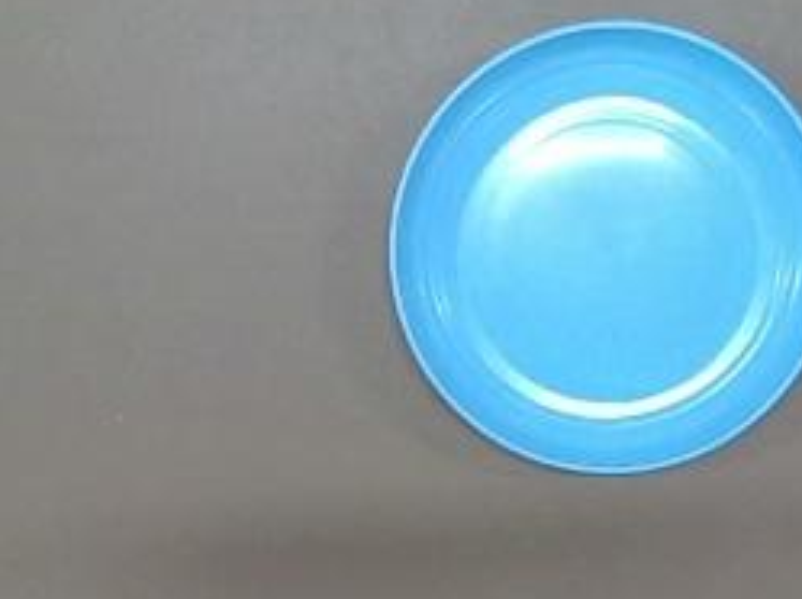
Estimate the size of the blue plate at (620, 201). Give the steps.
Real span ≈ 19.6 cm
Edge pixels: (454, 406), (773, 87)
Span in pixels = √((773 − 454)² + (406 − 87)²) = 451 px
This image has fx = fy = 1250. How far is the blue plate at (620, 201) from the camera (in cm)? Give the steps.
Depth = focal length × real span / span in pixels = 1250 × 19.6 / 451 = 54.3 cm
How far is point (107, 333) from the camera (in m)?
0.578
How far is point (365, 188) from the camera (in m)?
0.567
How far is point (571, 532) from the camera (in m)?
0.593
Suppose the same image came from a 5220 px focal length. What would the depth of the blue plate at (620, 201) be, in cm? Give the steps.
Depth = focal length × real span / span in pixels = 5220 × 19.6 / 451 = 226.9 cm
